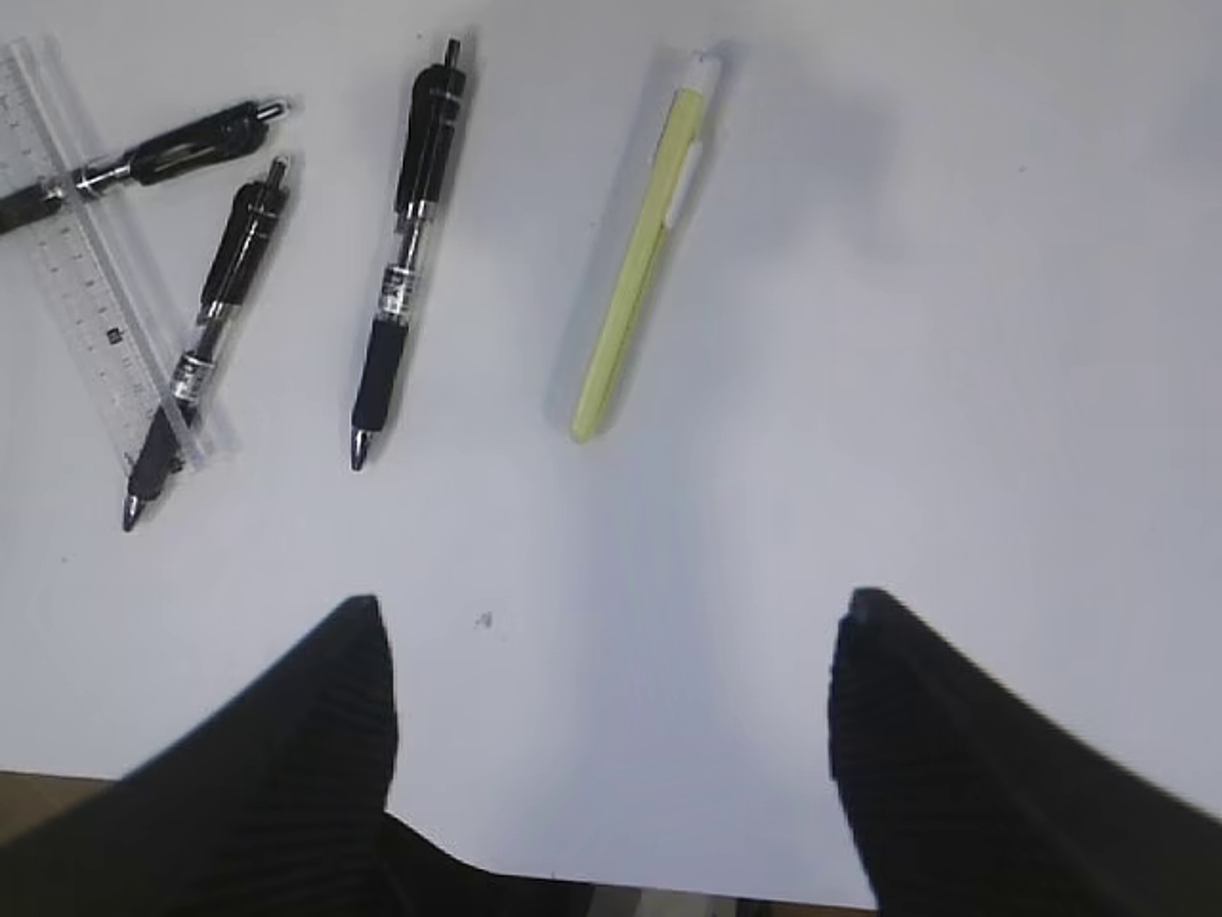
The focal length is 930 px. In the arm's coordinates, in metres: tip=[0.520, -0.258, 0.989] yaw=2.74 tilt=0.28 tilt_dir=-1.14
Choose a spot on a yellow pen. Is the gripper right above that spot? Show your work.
Yellow pen: at (640, 251)
Going straight down, the gripper lands at: (718, 362)
Offset right in the image ≈ -0.024 m
Offset up in the image ≈ 0.036 m
Image right, in the arm's axes = (cos(yaw), sin(yaw)) = (cos(2.74), sin(2.74)) = (-0.920, 0.391)
Image up, in the arm's axes = (-sin(yaw), cos(yaw)) = (-0.391, -0.920)
Move = offset right · image right + offset up · image up = -0.024 · (-0.920, 0.391) + 0.036 · (-0.391, -0.920) = (0.008, -0.043) m
Target = tip + move = (0.520, -0.258) + (0.008, -0.043) = (0.528, -0.301) m
Length of the move = √(0.008² + (-0.043)²) = 0.044 m
Lined up (within 0.02 m)? 0.044 ≥ 0.02, so no
